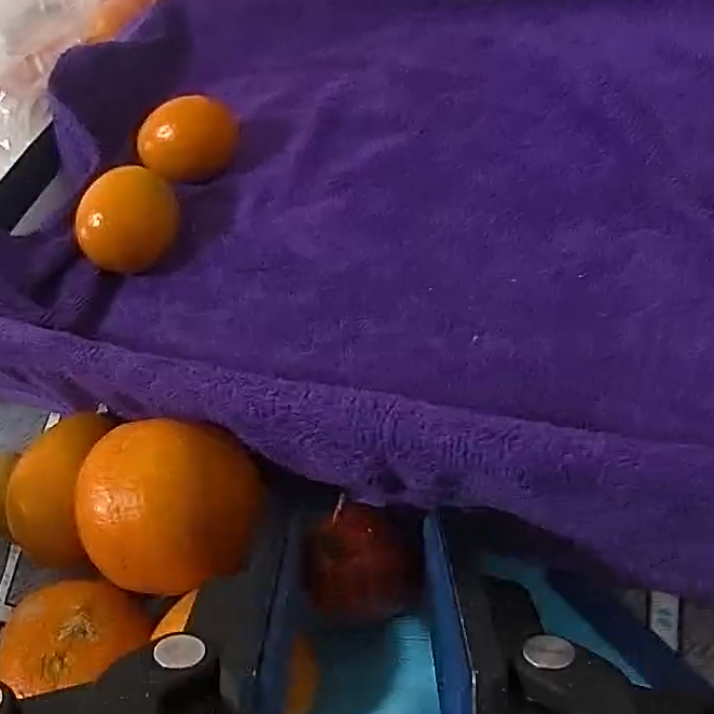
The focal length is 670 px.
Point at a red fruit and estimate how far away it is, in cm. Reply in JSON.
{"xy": [359, 564], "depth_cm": 11.4}
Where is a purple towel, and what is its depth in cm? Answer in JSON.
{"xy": [485, 258], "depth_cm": 16.3}
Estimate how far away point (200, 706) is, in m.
0.072
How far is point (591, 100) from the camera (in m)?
0.184
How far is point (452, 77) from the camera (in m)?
0.214
